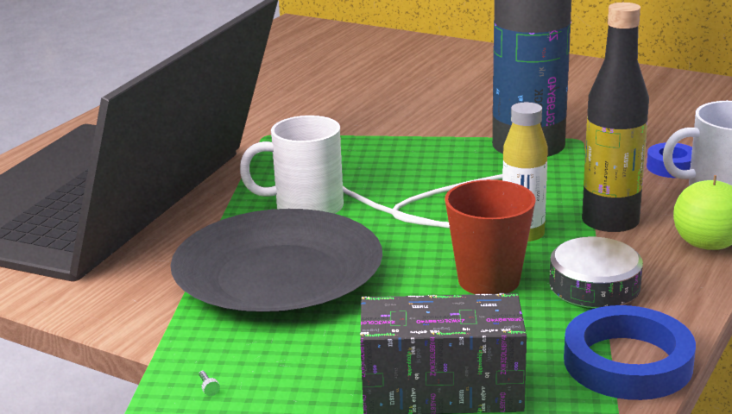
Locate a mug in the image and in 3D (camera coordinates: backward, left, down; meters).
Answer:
[302,164], at (-1.224, 0.067, -0.045)

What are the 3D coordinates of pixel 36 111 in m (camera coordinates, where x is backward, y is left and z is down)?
(-3.586, 1.014, -0.294)

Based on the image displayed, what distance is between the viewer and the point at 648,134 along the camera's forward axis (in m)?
1.43

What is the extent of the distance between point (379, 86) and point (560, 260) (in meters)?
0.59

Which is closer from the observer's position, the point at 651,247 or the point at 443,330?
the point at 443,330

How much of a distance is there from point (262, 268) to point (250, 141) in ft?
1.11

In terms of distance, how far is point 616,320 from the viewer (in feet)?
3.34

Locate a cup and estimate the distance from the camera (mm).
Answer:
(489, 239), 1060 mm

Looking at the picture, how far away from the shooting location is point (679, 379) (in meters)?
0.95

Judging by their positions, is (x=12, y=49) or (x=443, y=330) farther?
(x=12, y=49)

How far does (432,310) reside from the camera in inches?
36.99

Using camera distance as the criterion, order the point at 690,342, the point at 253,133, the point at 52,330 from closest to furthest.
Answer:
the point at 690,342 < the point at 52,330 < the point at 253,133

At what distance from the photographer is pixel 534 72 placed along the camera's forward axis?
1328 mm

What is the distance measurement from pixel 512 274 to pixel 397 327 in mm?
208

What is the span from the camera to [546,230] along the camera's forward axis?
1.21 meters

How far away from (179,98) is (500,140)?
407mm

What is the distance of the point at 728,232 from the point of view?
113.0cm

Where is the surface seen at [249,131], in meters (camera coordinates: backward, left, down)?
(-1.484, 0.149, -0.096)

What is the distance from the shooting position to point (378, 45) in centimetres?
177.2
